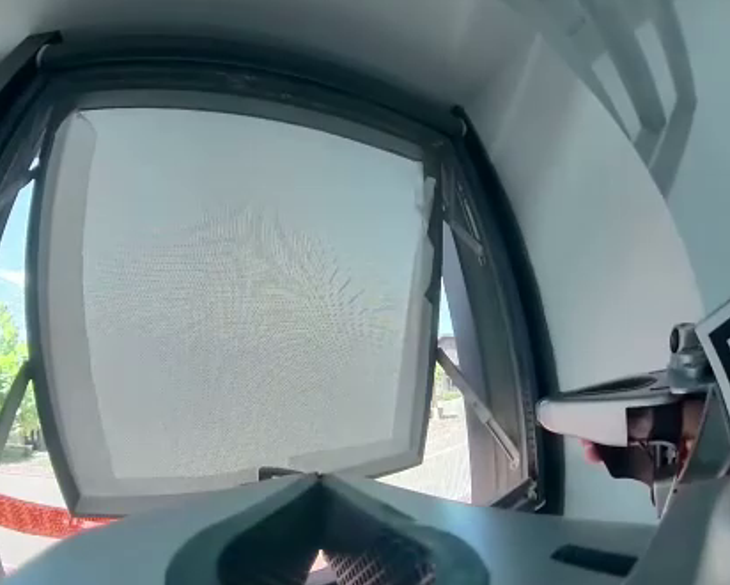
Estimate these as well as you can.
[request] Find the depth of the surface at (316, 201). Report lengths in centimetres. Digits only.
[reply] 52.6
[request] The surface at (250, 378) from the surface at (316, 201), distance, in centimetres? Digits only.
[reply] 36.9
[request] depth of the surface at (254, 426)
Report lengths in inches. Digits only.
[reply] 17.2
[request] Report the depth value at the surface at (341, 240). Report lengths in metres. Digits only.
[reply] 0.549
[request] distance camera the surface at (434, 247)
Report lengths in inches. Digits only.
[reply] 24.9
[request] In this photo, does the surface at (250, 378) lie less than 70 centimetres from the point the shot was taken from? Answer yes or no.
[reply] Yes.
